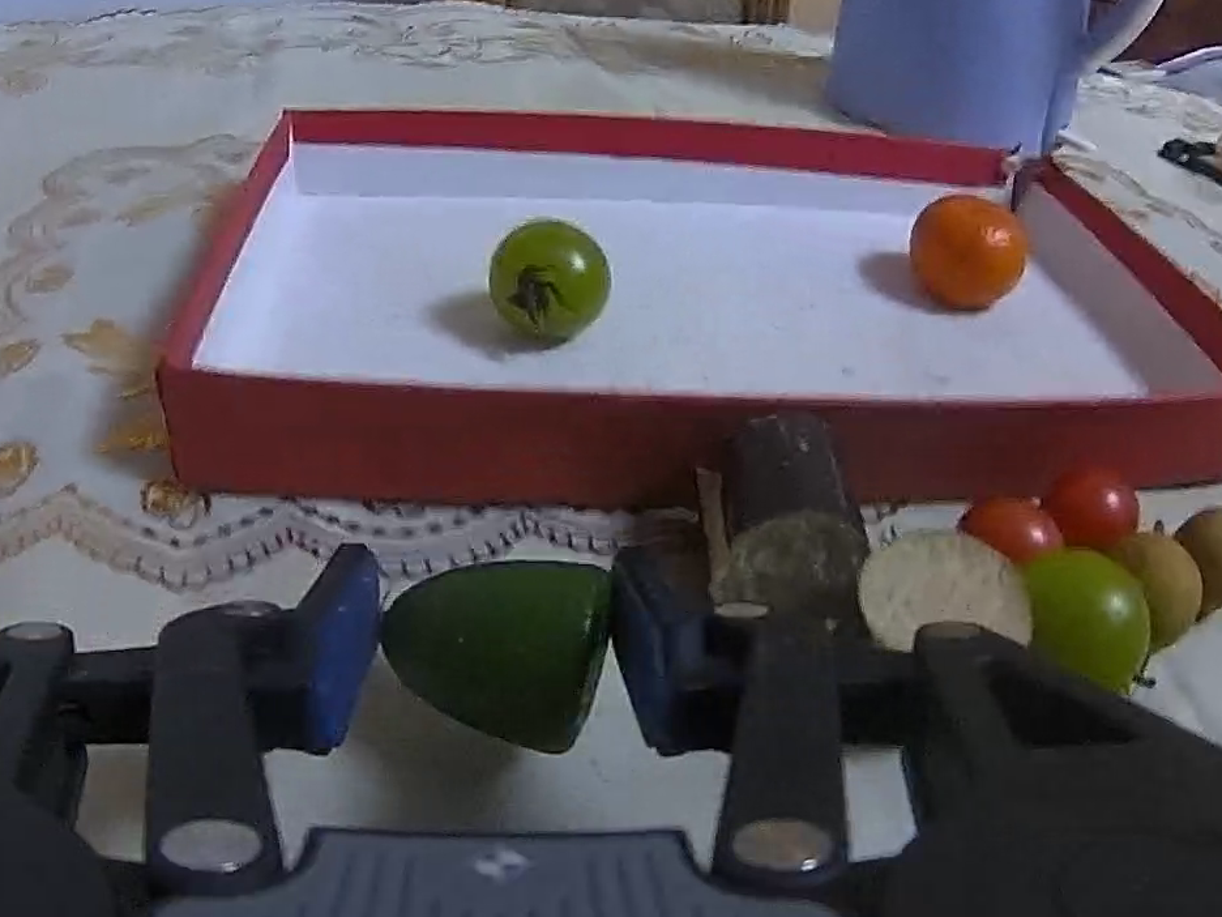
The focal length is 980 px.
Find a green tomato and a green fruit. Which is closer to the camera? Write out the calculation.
Green tomato: pixel (547, 280), depth ≈ 26.4 cm
Green fruit: pixel (1084, 615), depth ≈ 15.4 cm
Compare the depths: 15.4 < 26.4
Answer: green fruit
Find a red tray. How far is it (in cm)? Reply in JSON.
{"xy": [394, 418], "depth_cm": 20.5}
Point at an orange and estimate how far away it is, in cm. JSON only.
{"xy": [968, 251], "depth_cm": 30.7}
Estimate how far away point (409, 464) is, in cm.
21.1
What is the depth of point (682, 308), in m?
0.306
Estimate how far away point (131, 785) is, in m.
0.143
